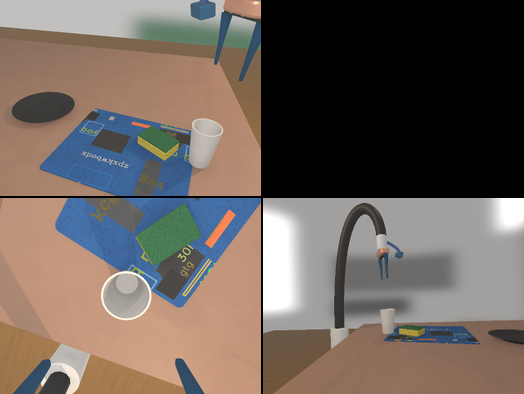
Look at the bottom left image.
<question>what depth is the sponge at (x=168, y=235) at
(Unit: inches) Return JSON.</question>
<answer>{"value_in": 12.4}</answer>
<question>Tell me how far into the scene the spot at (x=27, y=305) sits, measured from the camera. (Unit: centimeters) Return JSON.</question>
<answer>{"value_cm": 38.2}</answer>
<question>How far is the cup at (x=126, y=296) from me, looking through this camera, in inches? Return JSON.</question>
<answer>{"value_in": 14.2}</answer>
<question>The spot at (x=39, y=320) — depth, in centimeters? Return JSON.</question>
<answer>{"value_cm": 39.1}</answer>
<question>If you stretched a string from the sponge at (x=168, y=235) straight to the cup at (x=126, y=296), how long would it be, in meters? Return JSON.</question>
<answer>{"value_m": 0.139}</answer>
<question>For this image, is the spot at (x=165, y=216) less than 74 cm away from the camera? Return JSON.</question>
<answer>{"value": true}</answer>
